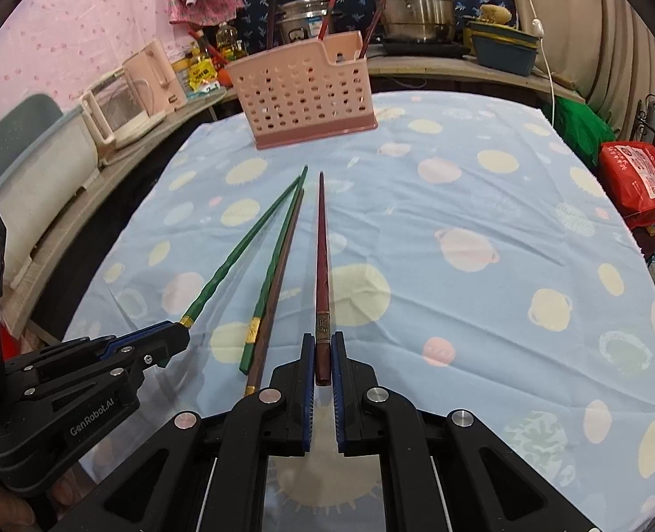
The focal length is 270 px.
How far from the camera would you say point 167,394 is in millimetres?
162

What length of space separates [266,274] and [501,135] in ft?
1.173

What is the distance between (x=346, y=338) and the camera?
16.8cm

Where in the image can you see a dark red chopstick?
[322, 252]

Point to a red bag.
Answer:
[635,182]

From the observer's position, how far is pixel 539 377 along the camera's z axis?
0.119 m

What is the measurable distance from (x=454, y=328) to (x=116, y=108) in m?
0.818

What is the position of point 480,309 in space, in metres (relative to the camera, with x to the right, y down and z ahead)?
(0.100, 0.028, 0.158)

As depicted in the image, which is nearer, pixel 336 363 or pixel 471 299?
pixel 336 363

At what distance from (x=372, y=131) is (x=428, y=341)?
11.78 inches

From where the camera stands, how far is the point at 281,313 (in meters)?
0.189

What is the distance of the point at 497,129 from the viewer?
0.307m

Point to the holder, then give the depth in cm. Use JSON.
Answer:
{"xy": [304, 93], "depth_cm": 31.3}

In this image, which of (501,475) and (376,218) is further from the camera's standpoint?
(376,218)

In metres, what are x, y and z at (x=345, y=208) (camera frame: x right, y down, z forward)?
(0.017, -0.053, 0.247)

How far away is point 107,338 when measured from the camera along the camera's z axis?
0.405ft

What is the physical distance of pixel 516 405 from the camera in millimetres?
114

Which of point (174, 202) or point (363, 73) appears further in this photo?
point (174, 202)

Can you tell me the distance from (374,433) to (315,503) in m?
0.093

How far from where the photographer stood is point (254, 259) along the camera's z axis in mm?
230

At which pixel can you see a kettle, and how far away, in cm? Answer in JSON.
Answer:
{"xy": [118, 107], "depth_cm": 45.5}
